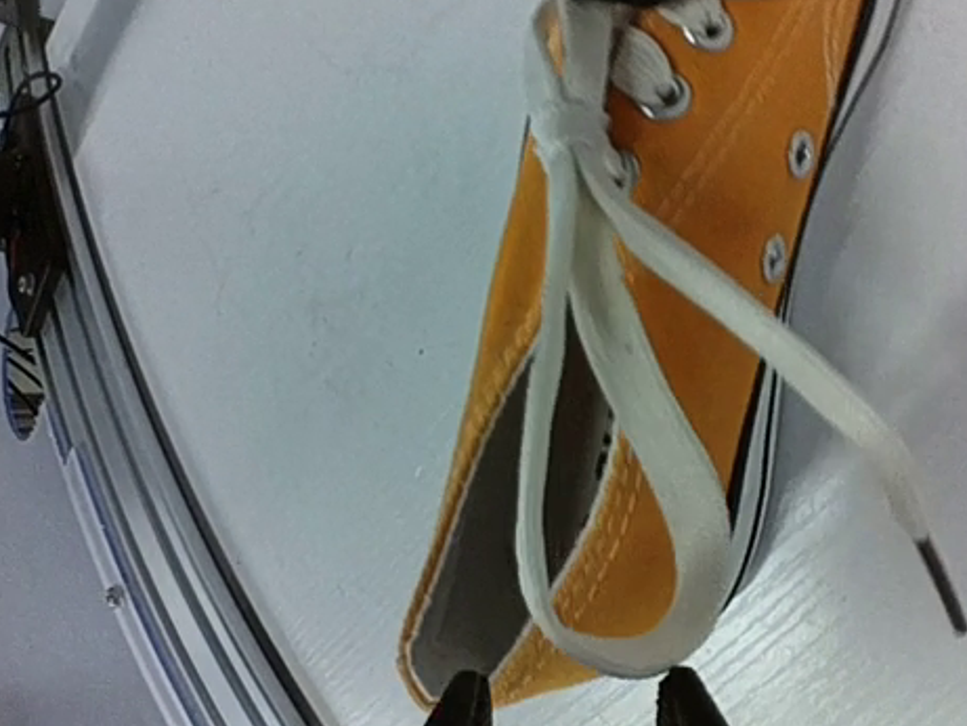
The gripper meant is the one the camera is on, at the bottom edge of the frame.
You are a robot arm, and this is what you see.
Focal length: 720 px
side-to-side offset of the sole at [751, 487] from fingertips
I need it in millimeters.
right 35 mm
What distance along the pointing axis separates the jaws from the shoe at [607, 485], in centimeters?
3.0 cm
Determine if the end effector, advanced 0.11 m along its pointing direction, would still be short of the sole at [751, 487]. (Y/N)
N
